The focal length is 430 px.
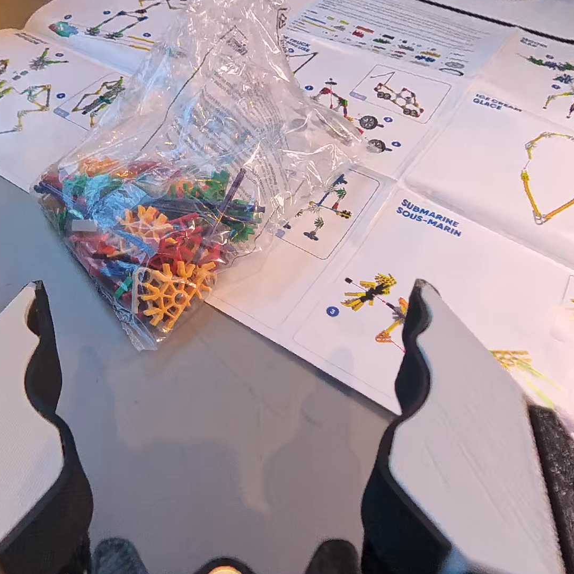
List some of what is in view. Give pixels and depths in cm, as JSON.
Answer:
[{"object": "bag", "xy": [161, 193], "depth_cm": 22.1}]

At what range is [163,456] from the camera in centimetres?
18.2

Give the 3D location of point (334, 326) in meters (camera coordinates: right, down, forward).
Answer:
(0.023, 0.023, 0.235)

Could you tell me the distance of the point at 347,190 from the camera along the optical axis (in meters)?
0.300

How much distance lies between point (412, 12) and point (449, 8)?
43 millimetres

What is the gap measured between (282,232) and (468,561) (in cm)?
22.7

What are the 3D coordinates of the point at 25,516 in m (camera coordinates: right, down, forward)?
(-0.039, 0.034, 0.056)

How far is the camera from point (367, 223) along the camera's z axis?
0.931 feet

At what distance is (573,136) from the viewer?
358mm

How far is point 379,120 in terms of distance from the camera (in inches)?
13.83

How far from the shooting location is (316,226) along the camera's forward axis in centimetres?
27.9

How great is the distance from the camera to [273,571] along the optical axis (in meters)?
0.163

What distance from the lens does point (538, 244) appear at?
28.7 cm
